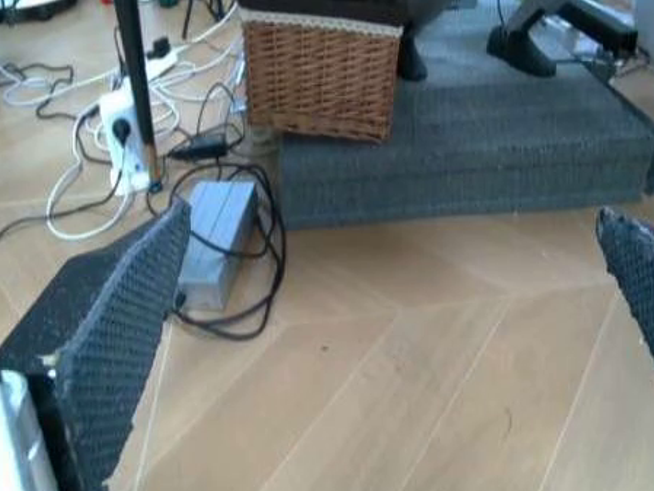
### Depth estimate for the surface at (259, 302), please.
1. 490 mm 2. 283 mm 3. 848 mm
3. 848 mm

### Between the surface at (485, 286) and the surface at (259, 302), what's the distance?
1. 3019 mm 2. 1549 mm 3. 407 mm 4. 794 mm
3. 407 mm

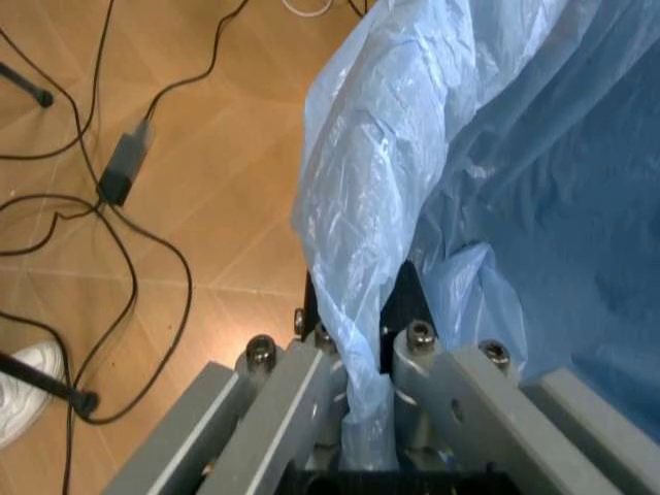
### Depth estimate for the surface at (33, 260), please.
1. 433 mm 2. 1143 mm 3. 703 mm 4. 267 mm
3. 703 mm

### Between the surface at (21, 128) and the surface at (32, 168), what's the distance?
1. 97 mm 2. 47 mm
1. 97 mm

